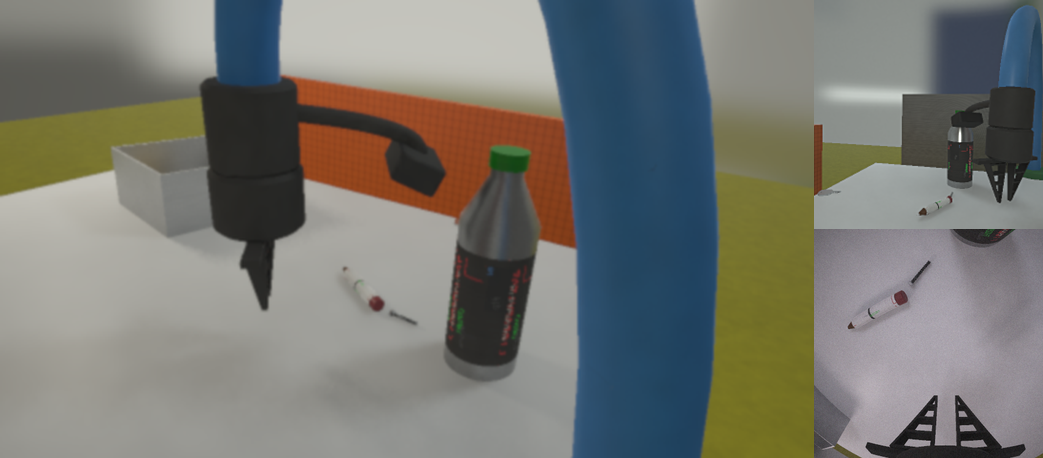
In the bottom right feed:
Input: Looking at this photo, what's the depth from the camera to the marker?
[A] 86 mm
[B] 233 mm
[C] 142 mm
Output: [C]
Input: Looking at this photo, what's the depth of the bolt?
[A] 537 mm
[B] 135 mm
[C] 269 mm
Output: [B]
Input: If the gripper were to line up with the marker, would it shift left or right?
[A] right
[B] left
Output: [B]
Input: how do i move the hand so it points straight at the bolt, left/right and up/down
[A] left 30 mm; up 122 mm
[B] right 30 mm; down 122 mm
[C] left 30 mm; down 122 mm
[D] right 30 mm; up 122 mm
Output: [A]
